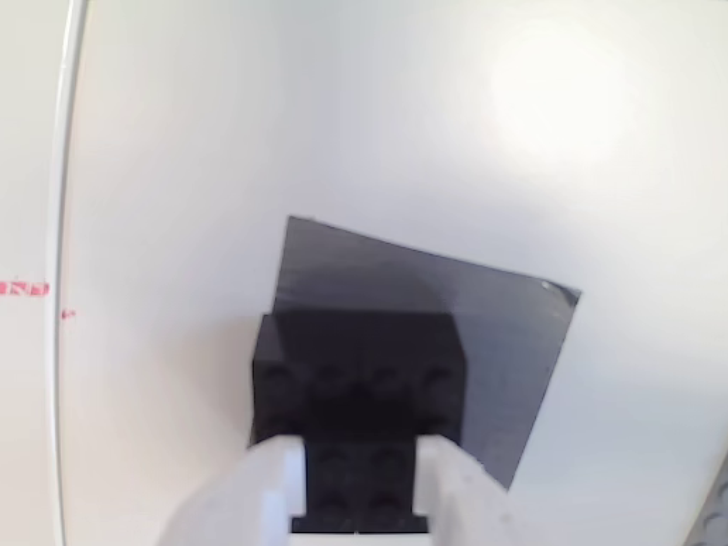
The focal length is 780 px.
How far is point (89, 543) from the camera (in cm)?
16.0
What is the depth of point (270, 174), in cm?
12.5
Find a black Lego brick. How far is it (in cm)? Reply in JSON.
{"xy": [354, 381], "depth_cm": 11.6}
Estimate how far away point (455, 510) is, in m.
0.097
